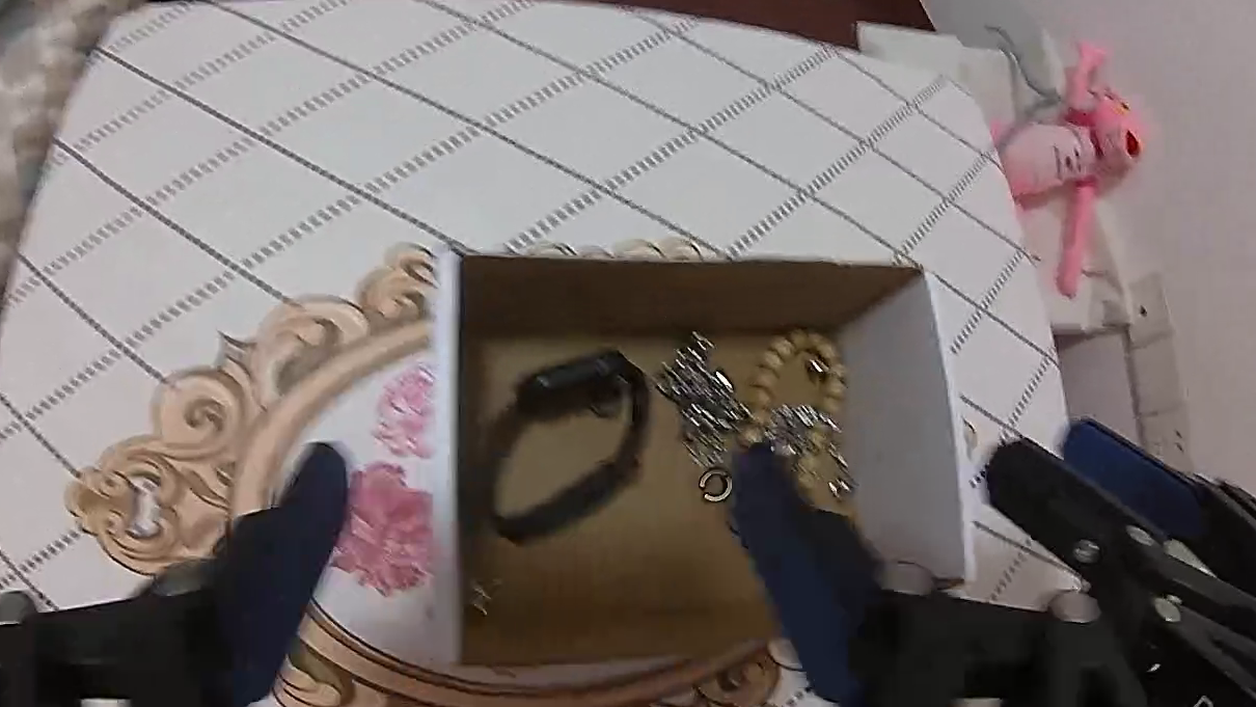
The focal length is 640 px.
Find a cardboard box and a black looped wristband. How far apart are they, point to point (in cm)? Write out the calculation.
Cardboard box: pixel (656, 574), depth ≈ 22.0 cm
Black looped wristband: pixel (593, 382), depth ≈ 21.6 cm
Difference across the image ≈ 8.1 cm
Depth difference = 22.0 - 21.6 = 0.4 cm
Straight-line distance = √(difference across the image² + depth difference²) = √(8.1² + 0.4²) = 8.1 cm
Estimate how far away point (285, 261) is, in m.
0.25
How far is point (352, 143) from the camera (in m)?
0.27
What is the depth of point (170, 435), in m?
0.22
